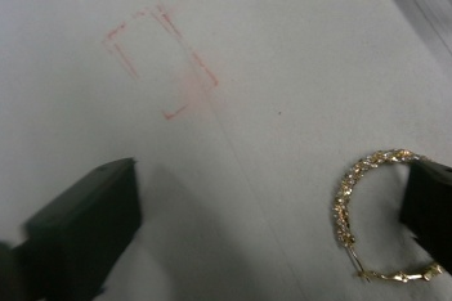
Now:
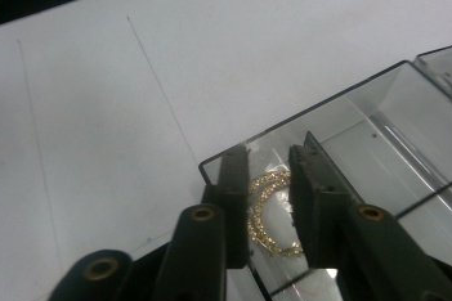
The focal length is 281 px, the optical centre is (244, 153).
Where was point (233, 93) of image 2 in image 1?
out of view
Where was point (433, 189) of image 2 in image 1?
out of view
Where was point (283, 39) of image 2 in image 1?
out of view
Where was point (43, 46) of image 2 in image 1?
out of view
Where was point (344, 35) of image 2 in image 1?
out of view
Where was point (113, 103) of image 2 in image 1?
out of view
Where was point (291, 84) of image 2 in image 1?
out of view
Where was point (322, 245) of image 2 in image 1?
on the gripper
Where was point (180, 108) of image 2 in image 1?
out of view
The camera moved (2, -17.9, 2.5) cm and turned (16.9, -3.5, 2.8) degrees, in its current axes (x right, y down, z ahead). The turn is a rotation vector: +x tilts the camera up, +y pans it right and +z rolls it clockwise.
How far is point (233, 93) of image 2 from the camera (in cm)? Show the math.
Same point in image 1: out of view, so can't triangulate
Depth by eye ≈ 19.7 cm
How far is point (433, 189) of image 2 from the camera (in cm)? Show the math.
Same point in image 1: out of view, so can't triangulate
Depth by eye ≈ 15.6 cm
